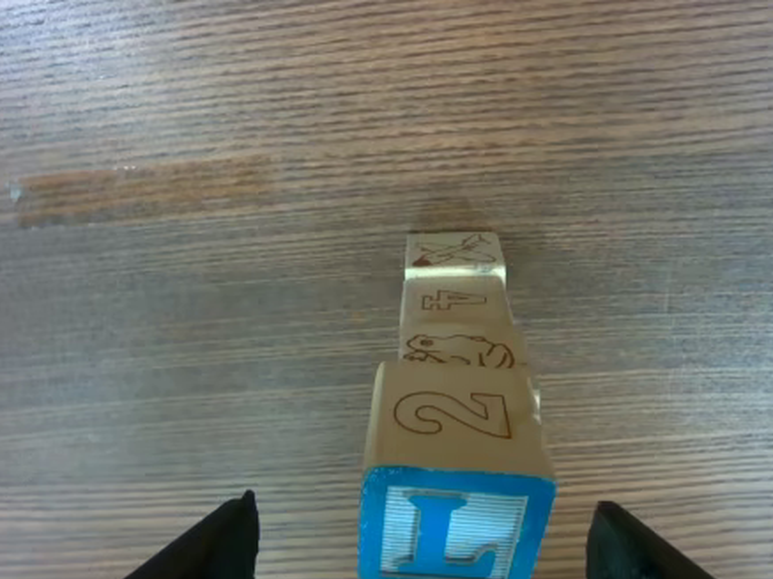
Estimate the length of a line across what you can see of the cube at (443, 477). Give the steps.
Actual size ≈ 3.0 cm
Edges: (364, 473), (555, 484)
Size in the image = √((555 − 364)² + (484 − 473)²) = 191 px
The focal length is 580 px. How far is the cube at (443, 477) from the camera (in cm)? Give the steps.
Depth = focal length × actual size / size in the image = 580 × 3.0 / 191 = 9.1 cm
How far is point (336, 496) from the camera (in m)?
0.259
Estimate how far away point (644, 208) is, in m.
0.193
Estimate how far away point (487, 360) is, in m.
0.128
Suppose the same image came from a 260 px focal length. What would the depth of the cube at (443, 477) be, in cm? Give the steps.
Depth = focal length × actual size / size in the image = 260 × 3.0 / 191 = 4.1 cm
